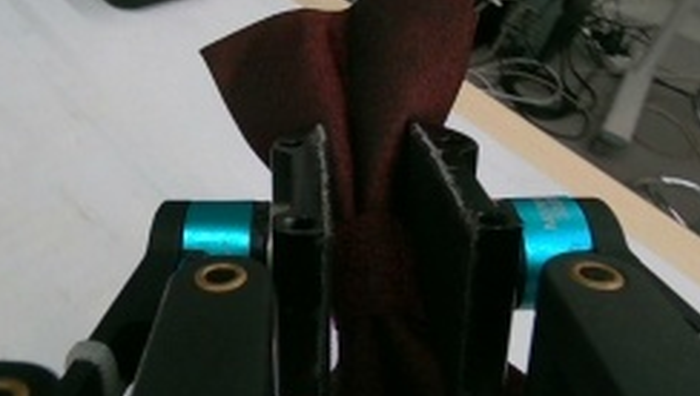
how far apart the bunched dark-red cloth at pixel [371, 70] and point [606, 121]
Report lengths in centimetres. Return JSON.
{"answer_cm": 161.1}
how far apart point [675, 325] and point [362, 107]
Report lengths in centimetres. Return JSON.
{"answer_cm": 7.0}
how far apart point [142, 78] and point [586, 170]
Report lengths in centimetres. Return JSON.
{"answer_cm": 28.9}
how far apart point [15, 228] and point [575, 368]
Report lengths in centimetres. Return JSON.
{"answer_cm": 28.1}
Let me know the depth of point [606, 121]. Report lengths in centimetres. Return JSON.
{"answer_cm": 159.6}
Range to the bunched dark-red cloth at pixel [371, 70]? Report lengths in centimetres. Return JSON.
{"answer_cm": 12.3}
